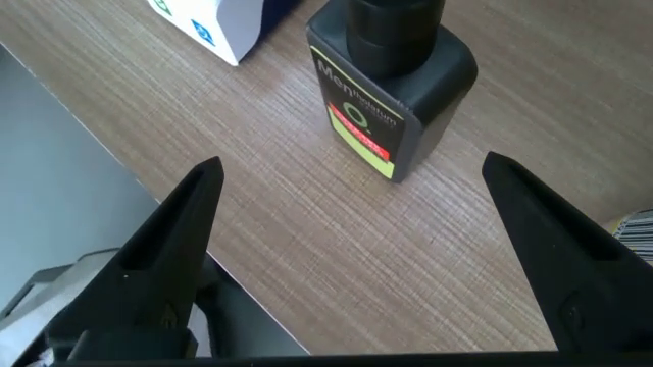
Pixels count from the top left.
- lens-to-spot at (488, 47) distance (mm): 233
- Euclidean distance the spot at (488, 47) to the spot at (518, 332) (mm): 186
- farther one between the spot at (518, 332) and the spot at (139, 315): spot at (518, 332)
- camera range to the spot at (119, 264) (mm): 77
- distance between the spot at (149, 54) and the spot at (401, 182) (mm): 215
